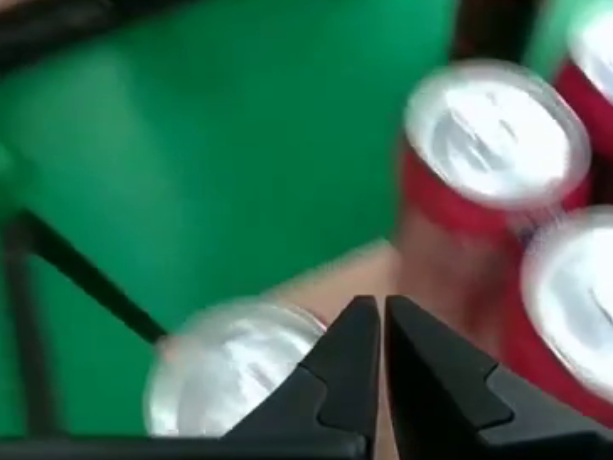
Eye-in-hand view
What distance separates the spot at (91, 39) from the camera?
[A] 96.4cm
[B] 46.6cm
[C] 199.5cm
B
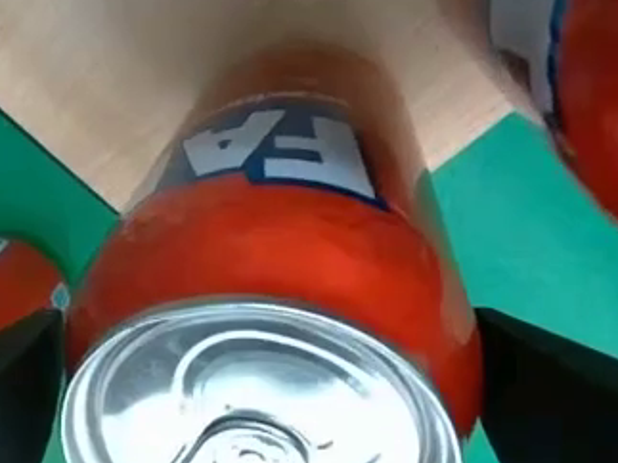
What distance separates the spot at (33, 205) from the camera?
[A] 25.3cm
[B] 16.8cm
A
